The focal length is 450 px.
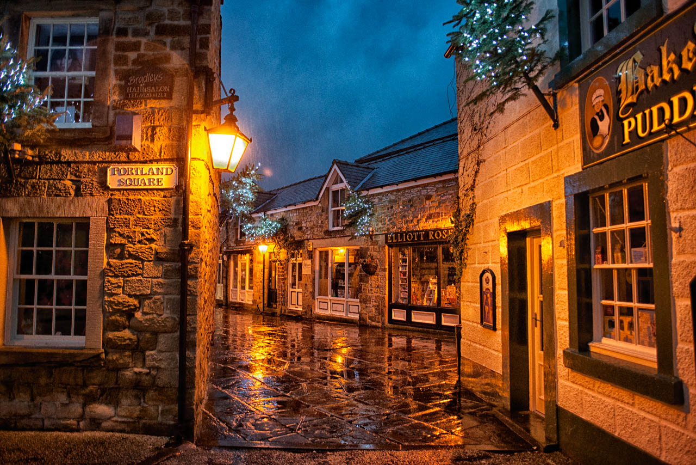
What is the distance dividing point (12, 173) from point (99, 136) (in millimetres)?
1095

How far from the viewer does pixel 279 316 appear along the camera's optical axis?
65.2 ft

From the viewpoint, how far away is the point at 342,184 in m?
17.6

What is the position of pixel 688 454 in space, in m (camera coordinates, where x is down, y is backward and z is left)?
(1.52, -3.08, -2.34)

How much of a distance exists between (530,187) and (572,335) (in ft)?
5.91

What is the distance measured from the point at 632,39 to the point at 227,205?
69.8 ft

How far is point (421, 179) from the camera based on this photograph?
14.3 metres

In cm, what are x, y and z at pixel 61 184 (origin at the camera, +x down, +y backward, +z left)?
(-56, -530, 339)

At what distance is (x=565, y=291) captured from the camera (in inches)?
180

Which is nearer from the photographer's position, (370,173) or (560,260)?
(560,260)

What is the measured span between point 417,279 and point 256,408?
955 cm

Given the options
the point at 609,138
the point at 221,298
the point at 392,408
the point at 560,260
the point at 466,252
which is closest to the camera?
the point at 609,138

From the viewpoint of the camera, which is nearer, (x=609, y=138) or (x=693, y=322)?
(x=693, y=322)

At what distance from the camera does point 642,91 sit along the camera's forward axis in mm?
3525

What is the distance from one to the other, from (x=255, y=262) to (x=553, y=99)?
18.9m

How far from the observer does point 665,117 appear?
10.8ft

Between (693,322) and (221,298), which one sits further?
(221,298)

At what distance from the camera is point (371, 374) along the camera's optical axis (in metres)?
8.18

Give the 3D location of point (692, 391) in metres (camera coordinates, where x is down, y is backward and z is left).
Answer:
(1.08, -3.07, -2.36)

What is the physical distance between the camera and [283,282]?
66.4 ft

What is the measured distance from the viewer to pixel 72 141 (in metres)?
5.30

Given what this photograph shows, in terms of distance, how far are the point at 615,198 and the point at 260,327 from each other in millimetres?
13062

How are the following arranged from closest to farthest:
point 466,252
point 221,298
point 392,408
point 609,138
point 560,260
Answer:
point 609,138
point 560,260
point 392,408
point 466,252
point 221,298
